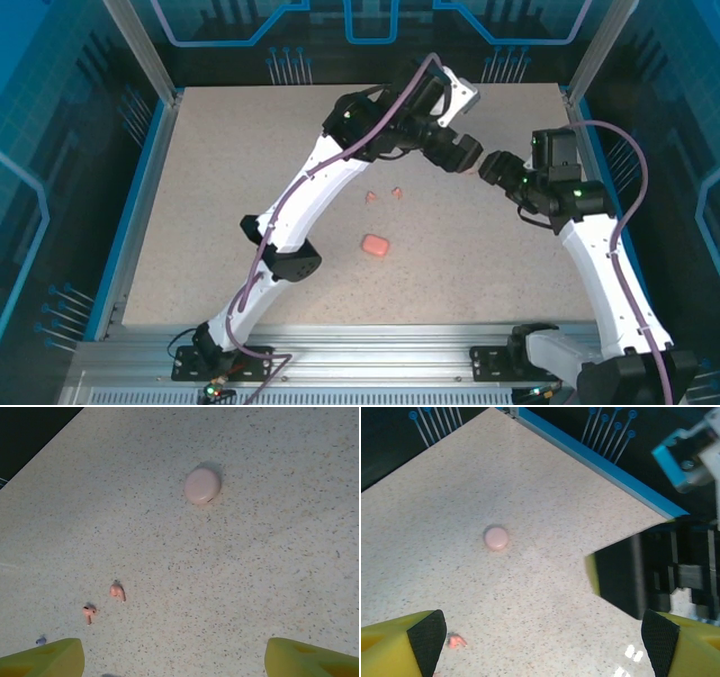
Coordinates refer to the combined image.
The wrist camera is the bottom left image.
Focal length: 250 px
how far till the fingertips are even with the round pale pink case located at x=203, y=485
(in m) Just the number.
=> 0.260
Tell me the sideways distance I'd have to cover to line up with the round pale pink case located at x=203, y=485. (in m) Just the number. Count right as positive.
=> +0.040
